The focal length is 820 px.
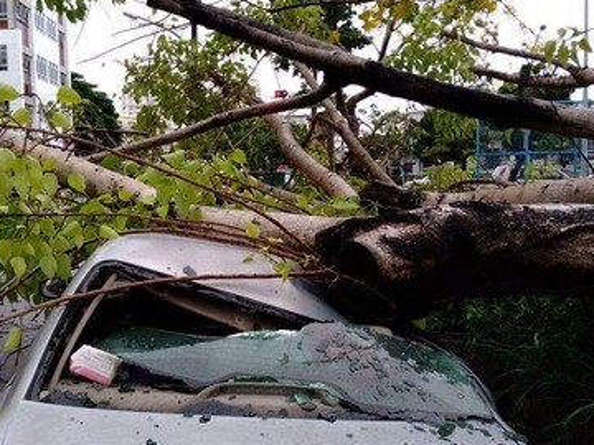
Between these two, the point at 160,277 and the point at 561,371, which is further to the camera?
the point at 561,371

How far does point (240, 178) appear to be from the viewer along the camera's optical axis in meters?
4.18

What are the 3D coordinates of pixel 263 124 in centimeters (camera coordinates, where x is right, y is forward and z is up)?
(-31, 748, 90)

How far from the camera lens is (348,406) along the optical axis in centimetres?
234

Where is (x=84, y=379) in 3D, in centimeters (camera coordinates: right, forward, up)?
(-66, 251, -49)

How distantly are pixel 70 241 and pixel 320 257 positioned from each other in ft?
3.26

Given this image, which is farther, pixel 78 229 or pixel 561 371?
pixel 561 371

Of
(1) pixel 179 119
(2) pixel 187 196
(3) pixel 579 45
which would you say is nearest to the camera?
(2) pixel 187 196

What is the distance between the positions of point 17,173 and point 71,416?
3.47 ft

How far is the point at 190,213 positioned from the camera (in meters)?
3.83

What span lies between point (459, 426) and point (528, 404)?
190 cm

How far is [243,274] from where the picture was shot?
10.0ft

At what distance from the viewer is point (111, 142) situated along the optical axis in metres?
5.39

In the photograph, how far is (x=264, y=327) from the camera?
301cm

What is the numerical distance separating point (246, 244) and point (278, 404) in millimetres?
1213

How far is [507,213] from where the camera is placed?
11.0 feet

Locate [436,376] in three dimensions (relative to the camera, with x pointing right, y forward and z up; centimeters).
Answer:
(44, 263, -49)

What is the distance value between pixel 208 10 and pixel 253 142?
26.3 feet

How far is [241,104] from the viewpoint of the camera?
30.2ft

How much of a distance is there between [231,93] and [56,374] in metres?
6.68

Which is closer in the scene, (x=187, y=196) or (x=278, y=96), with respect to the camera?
(x=187, y=196)

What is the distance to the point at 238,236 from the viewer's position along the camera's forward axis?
139 inches

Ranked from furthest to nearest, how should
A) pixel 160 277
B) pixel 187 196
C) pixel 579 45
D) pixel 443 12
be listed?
pixel 443 12 → pixel 579 45 → pixel 187 196 → pixel 160 277
